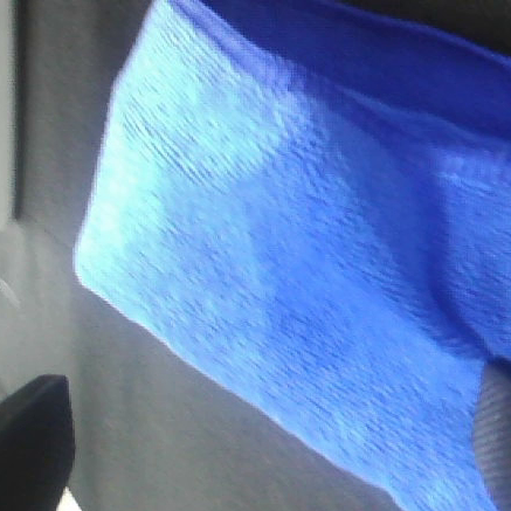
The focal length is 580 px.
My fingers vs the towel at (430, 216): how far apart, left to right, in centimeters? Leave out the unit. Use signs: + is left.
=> -3.6
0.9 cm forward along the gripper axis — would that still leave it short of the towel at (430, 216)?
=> yes
